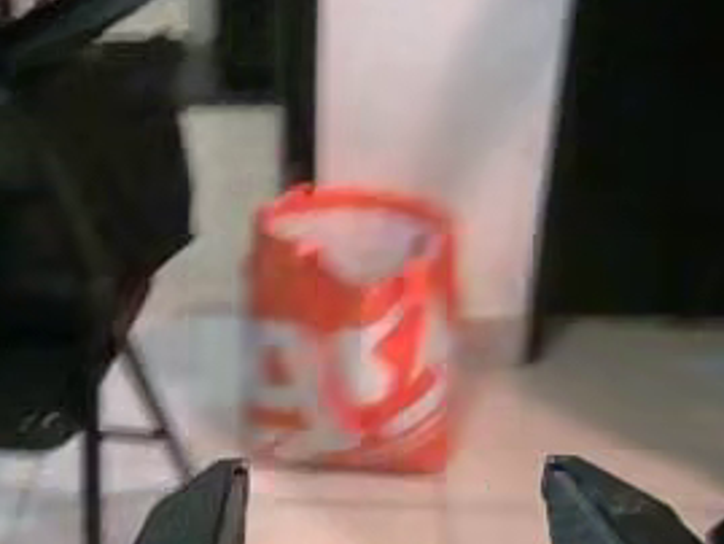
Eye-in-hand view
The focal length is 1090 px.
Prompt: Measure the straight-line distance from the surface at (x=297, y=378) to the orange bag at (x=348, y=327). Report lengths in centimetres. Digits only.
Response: 10.7

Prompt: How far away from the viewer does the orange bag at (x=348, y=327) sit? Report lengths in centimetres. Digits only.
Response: 124.4

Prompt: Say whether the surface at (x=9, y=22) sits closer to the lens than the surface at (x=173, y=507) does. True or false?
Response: false

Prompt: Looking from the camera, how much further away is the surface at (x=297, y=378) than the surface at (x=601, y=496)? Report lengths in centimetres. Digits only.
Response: 120.7

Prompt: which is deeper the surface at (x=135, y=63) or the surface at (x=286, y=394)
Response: surface at (x=286, y=394)

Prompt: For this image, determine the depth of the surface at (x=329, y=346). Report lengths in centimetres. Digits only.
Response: 126.4

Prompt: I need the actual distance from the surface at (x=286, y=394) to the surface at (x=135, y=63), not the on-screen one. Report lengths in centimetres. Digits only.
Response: 48.8

